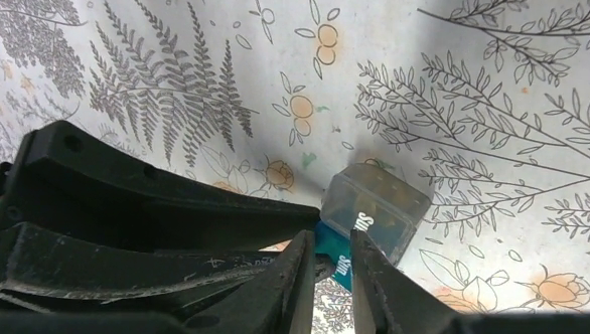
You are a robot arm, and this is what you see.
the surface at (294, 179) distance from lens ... 226 millimetres
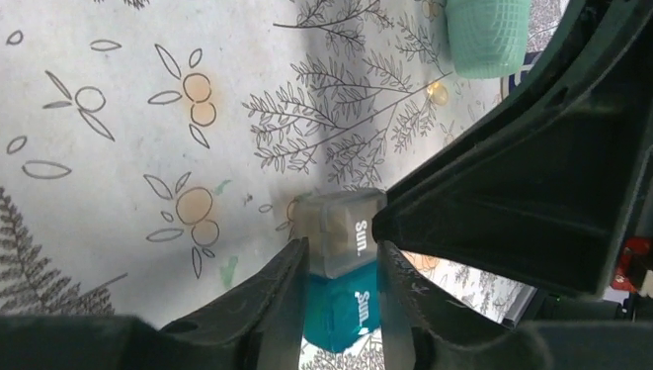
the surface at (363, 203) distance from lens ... 160 millimetres
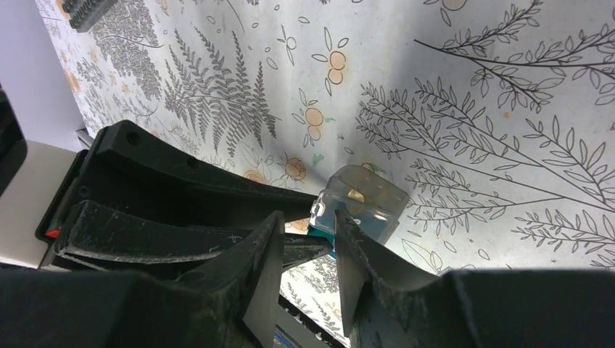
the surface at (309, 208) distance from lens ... 186 millimetres
